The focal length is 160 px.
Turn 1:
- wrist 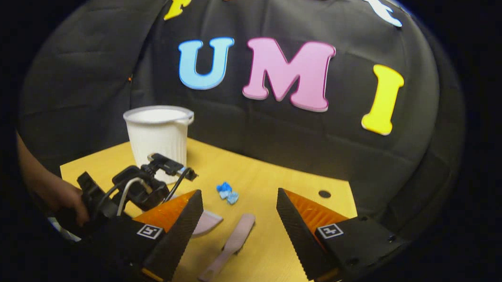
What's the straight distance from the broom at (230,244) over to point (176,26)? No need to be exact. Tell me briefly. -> Looks like 45 in.
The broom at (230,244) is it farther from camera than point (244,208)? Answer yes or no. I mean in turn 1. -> no
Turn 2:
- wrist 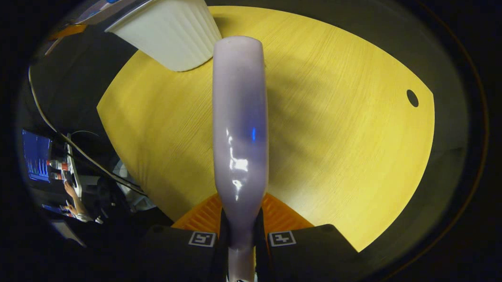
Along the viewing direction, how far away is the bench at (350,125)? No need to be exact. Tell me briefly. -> 10 in or so.
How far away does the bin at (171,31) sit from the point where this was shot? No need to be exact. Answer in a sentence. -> It's about 7 in away.
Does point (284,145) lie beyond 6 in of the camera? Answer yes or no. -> yes
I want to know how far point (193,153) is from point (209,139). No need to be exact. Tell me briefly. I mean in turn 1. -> Somewhere around 6 in.
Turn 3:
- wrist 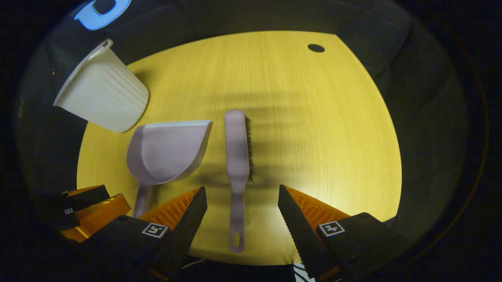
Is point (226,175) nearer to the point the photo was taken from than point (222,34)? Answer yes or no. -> yes
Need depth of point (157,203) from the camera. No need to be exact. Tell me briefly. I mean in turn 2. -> Estimated at 12 in.
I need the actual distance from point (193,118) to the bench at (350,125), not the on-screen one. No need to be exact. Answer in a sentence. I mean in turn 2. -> It comes to 12 in.
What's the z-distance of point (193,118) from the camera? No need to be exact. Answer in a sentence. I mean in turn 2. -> Point (193,118) sits about 12 in away.
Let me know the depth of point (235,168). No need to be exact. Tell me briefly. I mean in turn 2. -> Maybe 4 in.
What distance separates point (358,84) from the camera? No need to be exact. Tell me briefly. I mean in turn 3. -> Depth: 11 in.
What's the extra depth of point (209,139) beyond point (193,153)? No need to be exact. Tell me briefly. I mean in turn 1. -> Roughly 4 in.
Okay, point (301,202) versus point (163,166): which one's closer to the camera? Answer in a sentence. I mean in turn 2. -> Point (301,202) is closest.
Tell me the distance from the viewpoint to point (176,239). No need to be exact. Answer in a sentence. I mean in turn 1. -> Its depth is about 3 in.
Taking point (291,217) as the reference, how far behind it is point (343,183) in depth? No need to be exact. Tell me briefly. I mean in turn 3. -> About 5 in further away.
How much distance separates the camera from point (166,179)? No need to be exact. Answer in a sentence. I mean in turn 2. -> Point (166,179) sits about 12 in away.
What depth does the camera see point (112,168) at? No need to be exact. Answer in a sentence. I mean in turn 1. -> It's about 17 in away.
